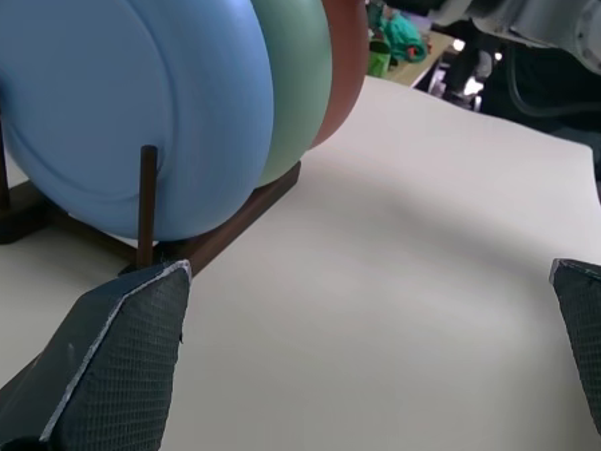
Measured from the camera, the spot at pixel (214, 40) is 0.220 m away.
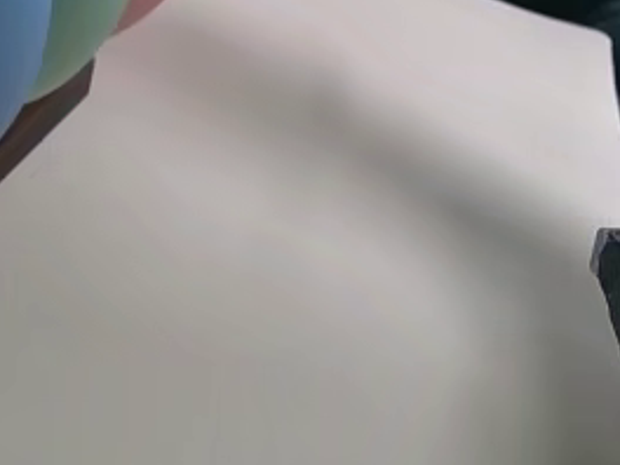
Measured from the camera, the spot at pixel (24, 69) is 0.243 m away.
